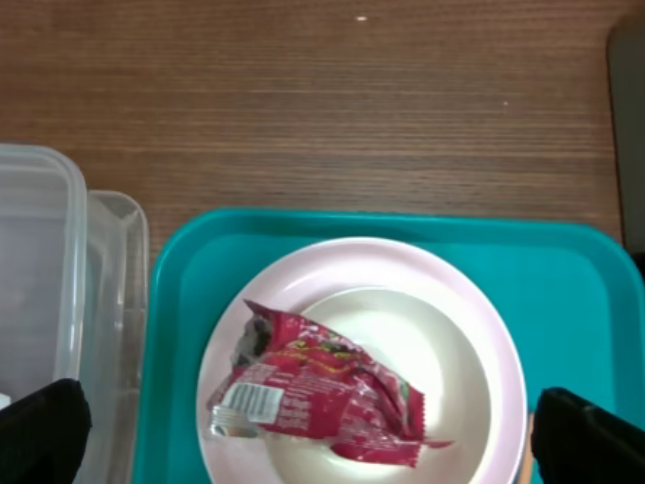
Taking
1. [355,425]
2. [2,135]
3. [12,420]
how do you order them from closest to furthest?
1. [12,420]
2. [355,425]
3. [2,135]

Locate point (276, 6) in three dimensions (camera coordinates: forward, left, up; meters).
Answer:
(0.322, 0.032, 0.162)

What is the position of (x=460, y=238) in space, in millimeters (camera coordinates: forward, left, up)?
(299, -87, 2)

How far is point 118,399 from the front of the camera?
0.270 meters

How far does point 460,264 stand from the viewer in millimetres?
300

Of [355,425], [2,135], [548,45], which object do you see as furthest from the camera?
[548,45]

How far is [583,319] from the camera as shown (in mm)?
300

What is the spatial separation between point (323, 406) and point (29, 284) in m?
0.191

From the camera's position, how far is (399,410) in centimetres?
24.8

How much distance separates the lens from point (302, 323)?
20.0cm

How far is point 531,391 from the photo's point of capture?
0.955ft

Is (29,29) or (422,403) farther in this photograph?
(29,29)

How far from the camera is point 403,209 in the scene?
306 mm

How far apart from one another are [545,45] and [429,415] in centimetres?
26.5

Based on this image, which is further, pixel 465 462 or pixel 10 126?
pixel 10 126

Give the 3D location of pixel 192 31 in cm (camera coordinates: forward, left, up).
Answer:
(31.5, 8.8, 14.3)

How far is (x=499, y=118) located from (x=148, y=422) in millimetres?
292

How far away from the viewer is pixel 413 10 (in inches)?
12.96

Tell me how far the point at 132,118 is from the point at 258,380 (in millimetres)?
195

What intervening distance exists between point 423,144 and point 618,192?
0.137 meters

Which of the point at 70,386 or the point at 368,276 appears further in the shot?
the point at 368,276

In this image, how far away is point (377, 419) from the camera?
24.3 centimetres

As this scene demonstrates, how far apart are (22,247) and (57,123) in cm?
8.2
